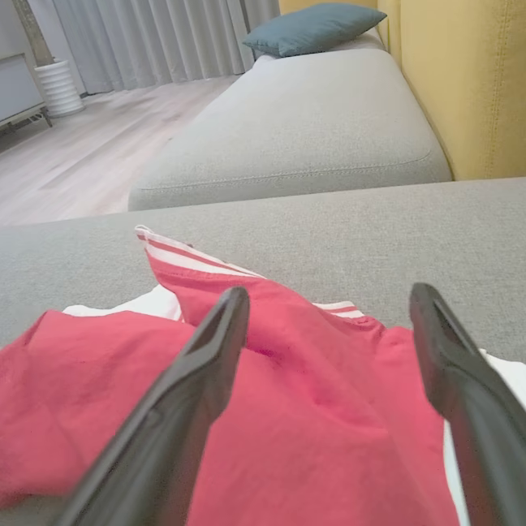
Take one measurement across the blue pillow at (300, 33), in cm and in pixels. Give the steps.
True size: about 53.4 cm
Endpoints: (253, 49), (376, 9)
Size in the image = sqrt((376 - 253)^2 + (49 - 9)^2) = 129 px
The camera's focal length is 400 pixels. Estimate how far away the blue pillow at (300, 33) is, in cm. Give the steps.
Depth = focal length * true size / size in the image = 400 * 53.4 / 129 = 165.6 cm
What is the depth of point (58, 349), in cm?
21.0
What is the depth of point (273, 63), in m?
1.48
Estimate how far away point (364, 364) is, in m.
0.22
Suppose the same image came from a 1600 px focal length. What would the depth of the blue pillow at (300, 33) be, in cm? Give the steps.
Depth = focal length * true size / size in the image = 1600 * 53.4 / 129 = 662.3 cm
